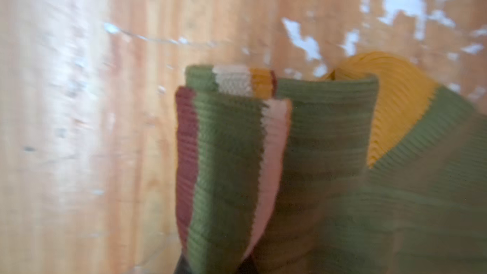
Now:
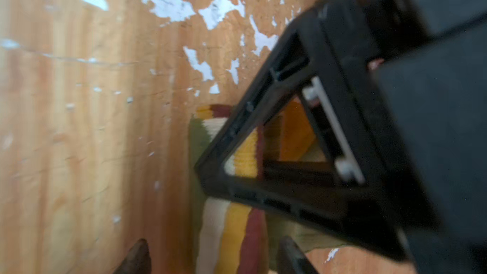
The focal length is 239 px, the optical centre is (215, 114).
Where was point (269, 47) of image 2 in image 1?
[407, 11]
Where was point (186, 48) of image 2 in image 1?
[286, 21]
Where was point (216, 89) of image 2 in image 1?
[323, 71]
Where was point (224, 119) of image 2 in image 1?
moved
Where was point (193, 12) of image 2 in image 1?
out of view
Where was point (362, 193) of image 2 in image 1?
moved
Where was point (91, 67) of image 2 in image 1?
[182, 48]
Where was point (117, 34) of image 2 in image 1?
[208, 10]
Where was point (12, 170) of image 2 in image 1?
[114, 148]
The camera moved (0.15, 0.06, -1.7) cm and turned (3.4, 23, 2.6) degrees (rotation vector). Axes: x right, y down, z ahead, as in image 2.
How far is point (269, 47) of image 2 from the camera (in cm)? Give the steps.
Match in image 1: (407, 11)
Lens distortion: small, but non-square pixels can throw off triangulation
Depth by eye ≈ 15.9 cm
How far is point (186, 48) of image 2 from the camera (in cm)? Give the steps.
Match in image 1: (286, 21)
Lens distortion: small, but non-square pixels can throw off triangulation
Depth by eye ≈ 12.5 cm
